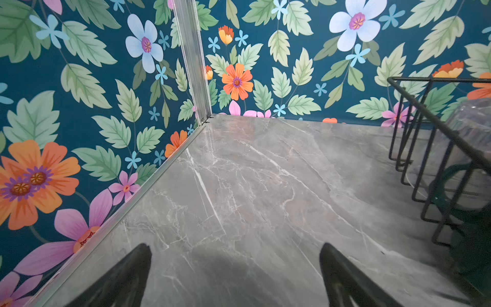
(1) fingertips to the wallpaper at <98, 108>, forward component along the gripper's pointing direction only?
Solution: 19.7 cm
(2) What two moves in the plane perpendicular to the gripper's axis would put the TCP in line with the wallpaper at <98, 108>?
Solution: 20.8 cm left; 3.0 cm up
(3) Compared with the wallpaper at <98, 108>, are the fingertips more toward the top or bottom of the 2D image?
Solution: bottom
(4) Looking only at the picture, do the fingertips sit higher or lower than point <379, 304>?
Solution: higher
